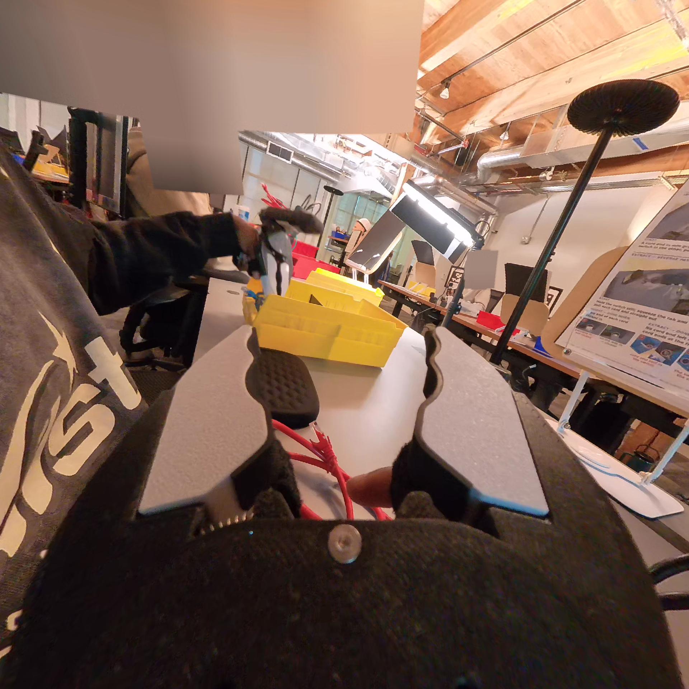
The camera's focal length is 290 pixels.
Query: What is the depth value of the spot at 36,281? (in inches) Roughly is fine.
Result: 8 in
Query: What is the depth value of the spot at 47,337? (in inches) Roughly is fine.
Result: 7 in
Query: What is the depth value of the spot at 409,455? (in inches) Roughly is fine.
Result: 3 in
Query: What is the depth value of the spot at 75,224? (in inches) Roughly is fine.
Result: 12 in
